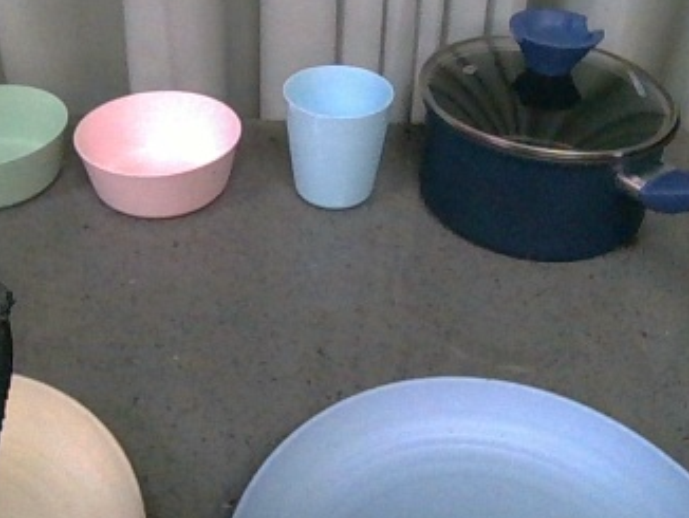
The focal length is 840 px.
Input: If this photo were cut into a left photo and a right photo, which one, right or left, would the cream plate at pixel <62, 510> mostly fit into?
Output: Left
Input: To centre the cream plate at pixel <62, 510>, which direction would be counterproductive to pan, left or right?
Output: Right
